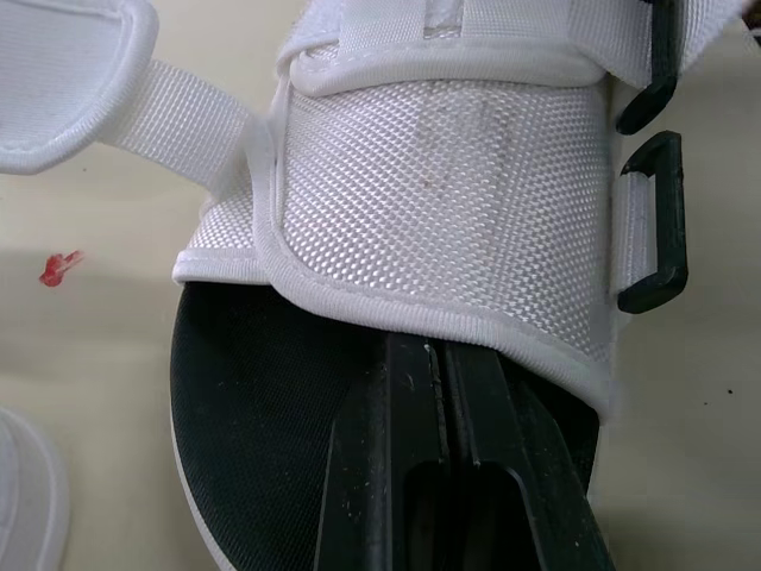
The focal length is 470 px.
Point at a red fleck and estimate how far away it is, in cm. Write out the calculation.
Location: (56, 267)
Opposite edges: (43, 283), (70, 253)
Size in the image = √((70 - 43)² + (283 - 253)²) = 40 px
Actual size ≈ 1.1 cm
Distance = focal length · actual size / size in the image = 470 · 1.1 / 40 = 12.9 cm
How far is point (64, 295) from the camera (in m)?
0.134
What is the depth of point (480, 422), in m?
0.060
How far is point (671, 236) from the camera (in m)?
0.084
